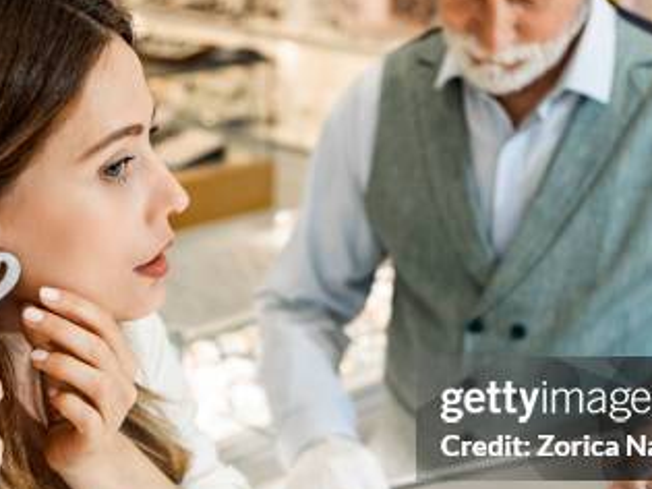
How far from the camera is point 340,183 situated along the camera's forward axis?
5.83ft

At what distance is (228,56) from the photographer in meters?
5.10

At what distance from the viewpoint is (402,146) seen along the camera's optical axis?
1707mm

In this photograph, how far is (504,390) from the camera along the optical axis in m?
1.57

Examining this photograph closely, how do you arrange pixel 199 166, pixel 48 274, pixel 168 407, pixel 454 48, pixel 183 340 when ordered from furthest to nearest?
pixel 199 166 > pixel 183 340 > pixel 454 48 > pixel 168 407 > pixel 48 274

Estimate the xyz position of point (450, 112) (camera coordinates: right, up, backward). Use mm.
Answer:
(178, 189, -1685)

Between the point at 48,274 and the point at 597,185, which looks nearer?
the point at 48,274

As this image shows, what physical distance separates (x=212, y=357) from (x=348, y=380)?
0.29m

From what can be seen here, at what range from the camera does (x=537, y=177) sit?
64.8 inches

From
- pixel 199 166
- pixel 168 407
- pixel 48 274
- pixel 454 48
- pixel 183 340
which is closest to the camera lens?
pixel 48 274

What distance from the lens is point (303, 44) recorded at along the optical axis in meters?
5.84

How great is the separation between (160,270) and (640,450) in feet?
2.12

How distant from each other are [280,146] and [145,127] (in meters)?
5.39

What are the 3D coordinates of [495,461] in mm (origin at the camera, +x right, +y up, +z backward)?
(199, -254, -1366)

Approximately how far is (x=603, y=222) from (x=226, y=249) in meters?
3.62

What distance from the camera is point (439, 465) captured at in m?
1.41

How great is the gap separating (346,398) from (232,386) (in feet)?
1.67

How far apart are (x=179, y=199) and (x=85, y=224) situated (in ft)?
0.26

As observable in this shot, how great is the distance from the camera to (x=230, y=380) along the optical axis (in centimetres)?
211

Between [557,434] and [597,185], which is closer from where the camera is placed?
[557,434]

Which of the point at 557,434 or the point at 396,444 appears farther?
the point at 396,444

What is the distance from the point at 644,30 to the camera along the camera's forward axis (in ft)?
5.51

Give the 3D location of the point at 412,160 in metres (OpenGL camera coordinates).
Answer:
(0.13, 0.12, -1.69)
